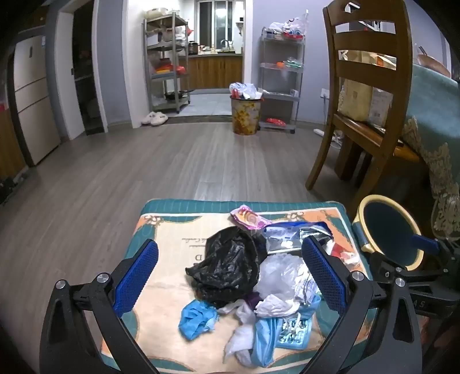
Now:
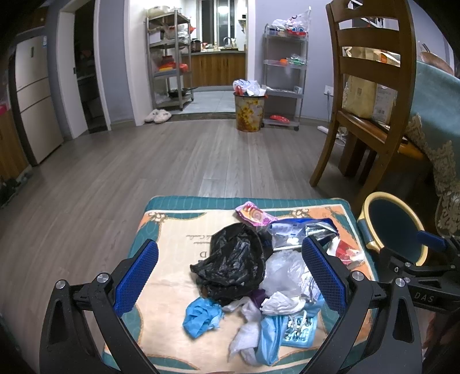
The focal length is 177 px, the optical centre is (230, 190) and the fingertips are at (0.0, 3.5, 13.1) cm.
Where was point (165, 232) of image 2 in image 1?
[161, 235]
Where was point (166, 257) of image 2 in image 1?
[161, 259]
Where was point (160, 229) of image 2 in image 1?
[156, 232]
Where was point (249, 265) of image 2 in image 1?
[243, 268]
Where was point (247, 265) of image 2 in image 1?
[242, 268]
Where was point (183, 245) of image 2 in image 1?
[179, 248]
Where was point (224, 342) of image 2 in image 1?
[219, 344]
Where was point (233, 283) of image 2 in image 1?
[228, 286]
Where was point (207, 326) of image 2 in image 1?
[202, 328]
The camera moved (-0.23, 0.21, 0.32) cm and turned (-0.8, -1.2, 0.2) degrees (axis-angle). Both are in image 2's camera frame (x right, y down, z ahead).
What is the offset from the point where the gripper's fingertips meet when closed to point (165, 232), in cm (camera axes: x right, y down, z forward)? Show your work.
In image 1: (161, 235)
Lens distortion: small
With the camera's turn undone = (161, 235) rotated by (0.8, 1.2, -0.2) degrees = (166, 232)
Disparity in x = 166 - 165 = 1 px, too small to triangulate
Depth by eye ≈ 34.4 cm
Right of the camera ≈ -13.6 cm
Down from the camera ≈ 8.8 cm
Offset = (right, down, depth) - fingertips = (-13.6, 8.8, 34.4) - (0.0, 3.5, 13.1) = (-13.6, 5.3, 21.3) cm
Between the fingers? no
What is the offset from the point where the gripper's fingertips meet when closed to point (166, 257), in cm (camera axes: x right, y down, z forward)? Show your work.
In image 1: (161, 259)
Lens distortion: too large to triangulate
Depth by eye ≈ 30.0 cm
Right of the camera ≈ -12.1 cm
Down from the camera ≈ 12.5 cm
Offset = (right, down, depth) - fingertips = (-12.1, 12.5, 30.0) - (0.0, 3.5, 13.1) = (-12.1, 9.0, 16.9) cm
Between the fingers? no
